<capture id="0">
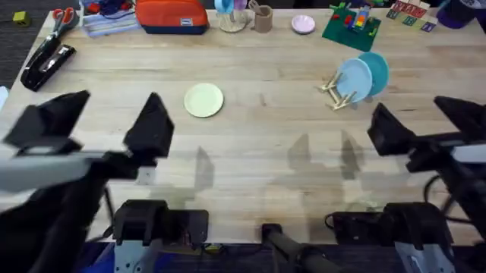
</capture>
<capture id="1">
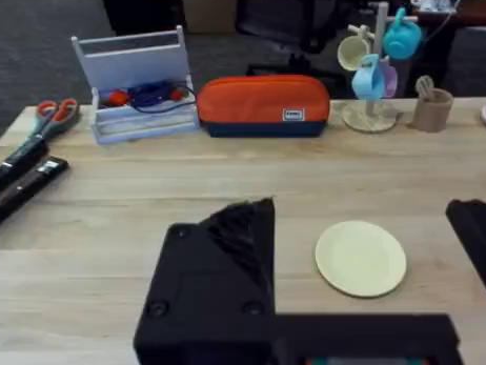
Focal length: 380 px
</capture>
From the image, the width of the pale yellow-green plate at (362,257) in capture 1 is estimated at 11.7 centimeters.
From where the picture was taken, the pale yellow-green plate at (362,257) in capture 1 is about 49.5 centimeters away.
